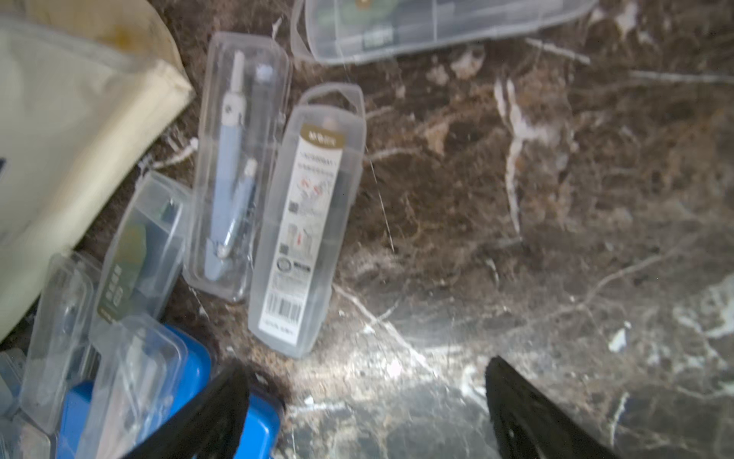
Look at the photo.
### vertical offset of the case at (x=248, y=67) from the tool axis in the gripper's own frame?
9.8 centimetres up relative to the gripper axis.

### Estimate how far the case at (x=248, y=67) sits to the left or right of the gripper tips.
Estimate: 6.7 centimetres to the left.

### Could you estimate how far the case at (x=248, y=67) is from the camera?
It's 14.3 centimetres away.

